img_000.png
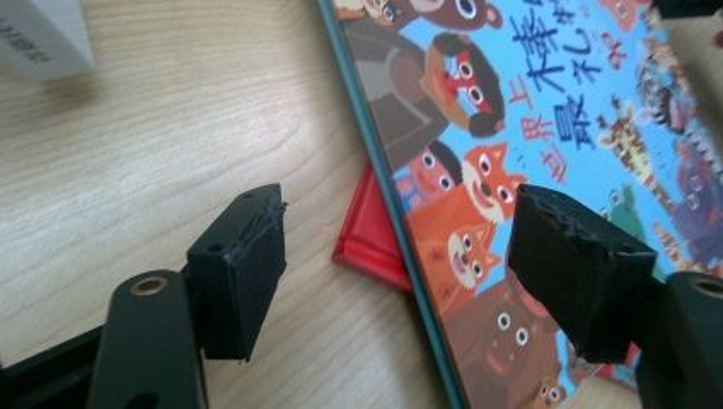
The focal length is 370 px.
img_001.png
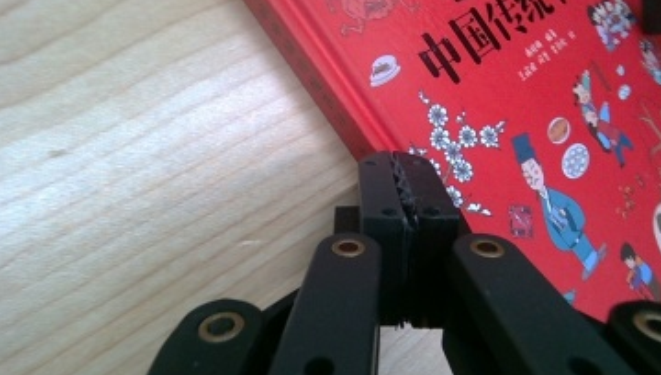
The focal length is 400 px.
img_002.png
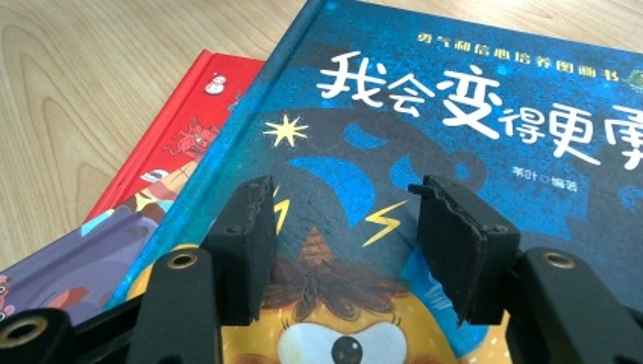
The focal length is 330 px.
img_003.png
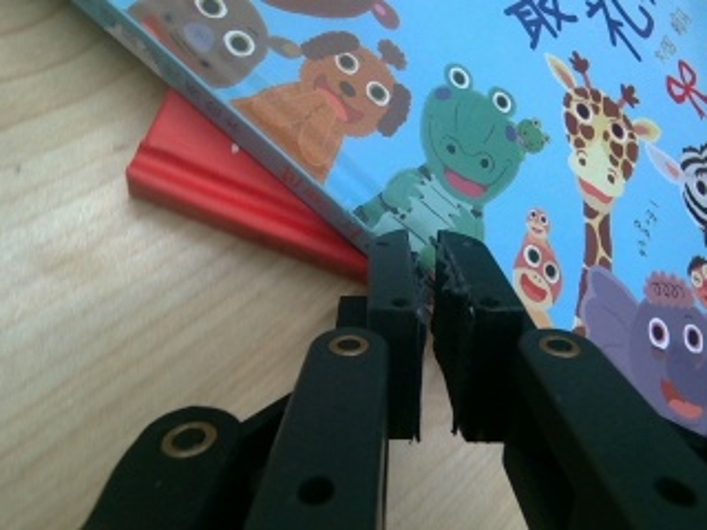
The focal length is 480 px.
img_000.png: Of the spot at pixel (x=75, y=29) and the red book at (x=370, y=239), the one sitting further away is the red book at (x=370, y=239).
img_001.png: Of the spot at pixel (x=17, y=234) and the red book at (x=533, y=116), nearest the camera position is the spot at pixel (x=17, y=234).
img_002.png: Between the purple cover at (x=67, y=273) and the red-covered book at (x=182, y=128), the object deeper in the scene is the red-covered book.
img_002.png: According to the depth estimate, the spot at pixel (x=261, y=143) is 13.0 cm from the camera.
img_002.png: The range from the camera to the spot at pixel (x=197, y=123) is 16.0 cm.
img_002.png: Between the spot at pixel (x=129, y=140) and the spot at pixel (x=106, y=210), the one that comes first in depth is the spot at pixel (x=106, y=210).
